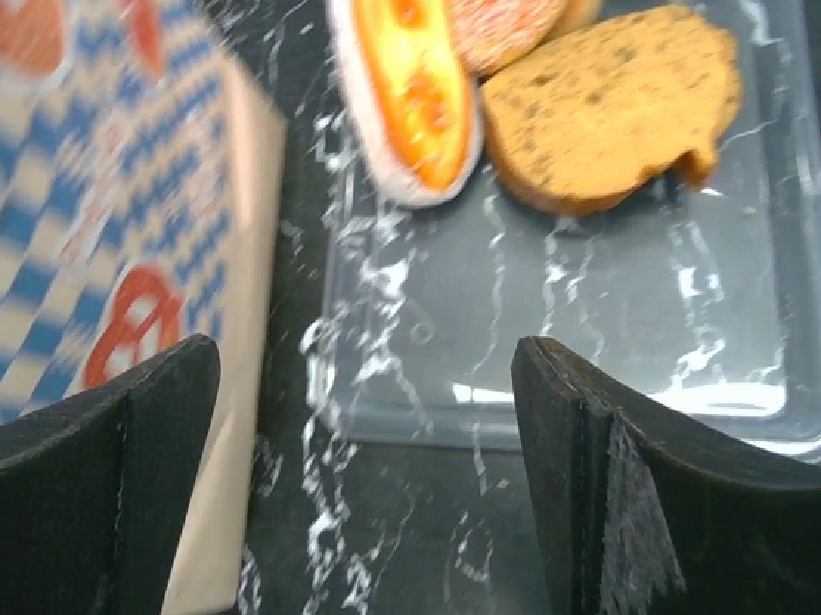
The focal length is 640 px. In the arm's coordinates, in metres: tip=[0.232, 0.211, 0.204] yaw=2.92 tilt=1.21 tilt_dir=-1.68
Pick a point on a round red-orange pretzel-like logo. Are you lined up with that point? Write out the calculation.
Round red-orange pretzel-like logo: at (139, 332)
Where the gripper would land if lowered straight down: (478, 421)
Error right in the image ≈ -0.121 m
Error up in the image ≈ 0.029 m
Image right, in the arm's axes = (cos(yaw), sin(yaw)) = (cos(2.92), sin(2.92)) = (-0.976, 0.220)
Image up, in the arm's axes = (-sin(yaw), cos(yaw)) = (-0.220, -0.976)
Move = error right * image right + error up * image up = -0.121 * (-0.976, 0.220) + 0.029 * (-0.220, -0.976) = (0.112, -0.055) m
New position = tip + move = (0.232, 0.211) + (0.112, -0.055) = (0.344, 0.156) m
Distance to move = sqrt(0.112^2 + (-0.055)^2) = 0.125 m
Lined up (within 0.02 m)? 0.125 >= 0.02, so no
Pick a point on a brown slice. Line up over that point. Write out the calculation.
Brown slice: at (613, 106)
Where the gripper would land if lowered straight down: (478, 421)
Error right in the image ≈ 0.078 m
Error up in the image ≈ 0.140 m
Image right, in the arm's axes = (cos(yaw), sin(yaw)) = (cos(2.92), sin(2.92)) = (-0.976, 0.220)
Image up, in the arm's axes = (-sin(yaw), cos(yaw)) = (-0.220, -0.976)
Move = error right * image right + error up * image up = 0.078 * (-0.976, 0.220) + 0.140 * (-0.220, -0.976) = (-0.107, -0.119) m
New position = tip + move = (0.232, 0.211) + (-0.107, -0.119) = (0.125, 0.092) m
Distance to move = sqrt((-0.107)^2 + (-0.119)^2) = 0.160 m
Lined up already (within 0.02 m)? 0.160 >= 0.02, so no
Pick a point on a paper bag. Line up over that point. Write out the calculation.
Paper bag: at (27, 129)
Where the gripper would land if lowered straight down: (478, 421)
Error right in the image ≈ -0.114 m
Error up in the image ≈ 0.078 m
Image right, in the arm's axes = (cos(yaw), sin(yaw)) = (cos(2.92), sin(2.92)) = (-0.976, 0.220)
Image up, in the arm's axes = (-sin(yaw), cos(yaw)) = (-0.220, -0.976)
Move = error right * image right + error up * image up = -0.114 * (-0.976, 0.220) + 0.078 * (-0.220, -0.976) = (0.094, -0.101) m
New position = tip + move = (0.232, 0.211) + (0.094, -0.101) = (0.326, 0.110) m
Distance to move = sqrt(0.094^2 + (-0.101)^2) = 0.138 m
Lined up already (within 0.02 m)? 0.138 >= 0.02, so no
